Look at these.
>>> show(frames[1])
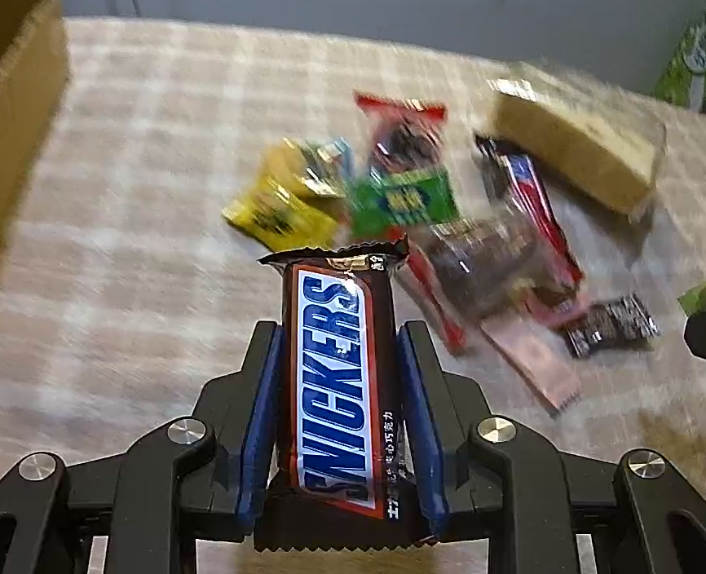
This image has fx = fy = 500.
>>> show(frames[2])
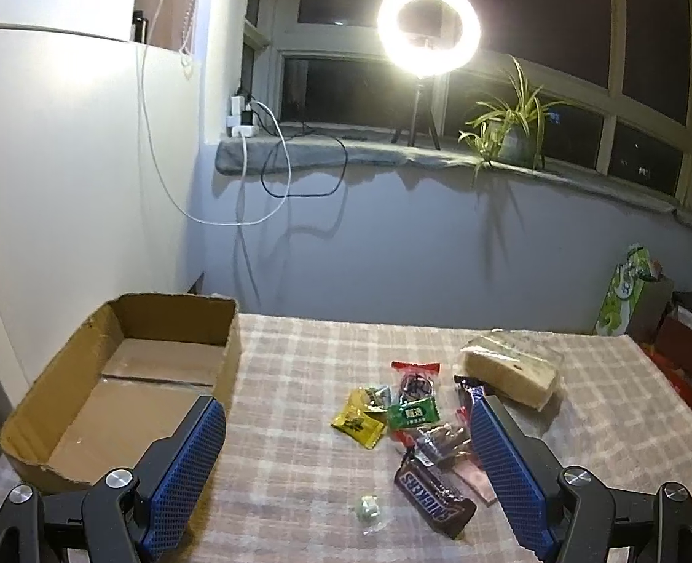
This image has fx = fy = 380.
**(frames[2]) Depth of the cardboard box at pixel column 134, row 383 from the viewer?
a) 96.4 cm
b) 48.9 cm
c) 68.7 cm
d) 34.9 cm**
d

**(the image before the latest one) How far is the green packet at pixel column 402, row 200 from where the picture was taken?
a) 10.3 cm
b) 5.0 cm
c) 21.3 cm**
c

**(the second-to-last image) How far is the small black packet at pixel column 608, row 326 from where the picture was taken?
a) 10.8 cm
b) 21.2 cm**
b

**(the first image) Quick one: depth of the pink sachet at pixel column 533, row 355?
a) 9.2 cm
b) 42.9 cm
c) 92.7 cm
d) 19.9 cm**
d

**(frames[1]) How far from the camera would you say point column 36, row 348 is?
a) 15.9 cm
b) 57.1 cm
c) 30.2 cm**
a

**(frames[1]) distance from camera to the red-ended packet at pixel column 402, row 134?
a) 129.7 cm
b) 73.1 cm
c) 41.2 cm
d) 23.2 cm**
d

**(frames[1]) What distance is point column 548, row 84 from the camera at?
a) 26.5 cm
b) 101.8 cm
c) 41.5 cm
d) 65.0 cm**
a

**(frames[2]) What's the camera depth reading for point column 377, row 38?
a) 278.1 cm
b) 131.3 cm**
b

